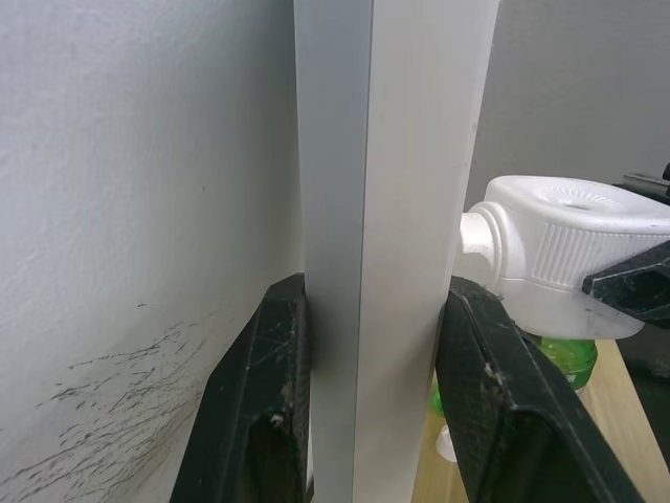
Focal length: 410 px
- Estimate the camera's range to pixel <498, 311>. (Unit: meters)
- Its depth is about 0.075 m.
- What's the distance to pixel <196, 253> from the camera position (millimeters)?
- It's roughly 102 mm from the lens.
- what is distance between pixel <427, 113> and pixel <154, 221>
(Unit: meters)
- About 0.060 m apart.
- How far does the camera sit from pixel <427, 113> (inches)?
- That's 2.5 in.
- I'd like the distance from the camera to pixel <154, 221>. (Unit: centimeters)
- It's about 8.9 cm away.
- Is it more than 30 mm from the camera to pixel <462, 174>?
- Yes
